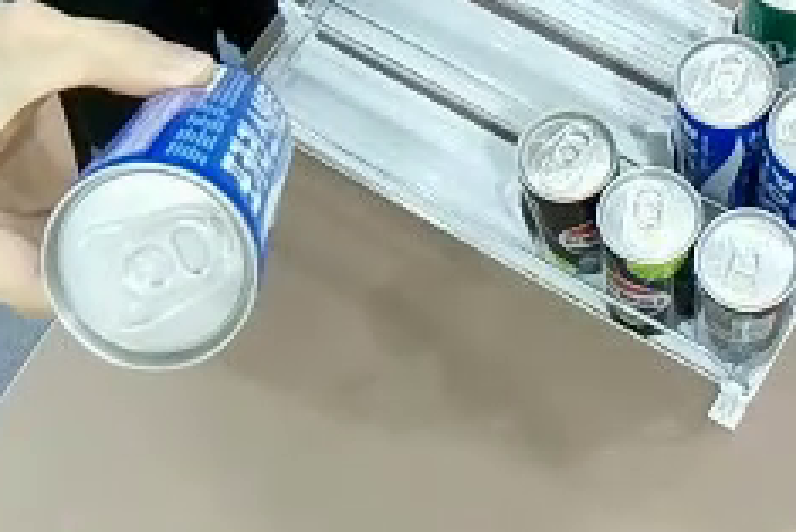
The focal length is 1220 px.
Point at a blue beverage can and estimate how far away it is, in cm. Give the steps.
Location: (726, 79)
Edges: (675, 106), (761, 128)
Apparent size = √((761 - 675)² + (128 - 106)²) = 89 px
Physical size ≈ 4.3 cm
Distance = focal length × physical size / apparent size = 1220 × 4.3 / 89 = 58.9 cm
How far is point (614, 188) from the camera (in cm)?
59.6
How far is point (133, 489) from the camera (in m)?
0.71
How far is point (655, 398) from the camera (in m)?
0.68
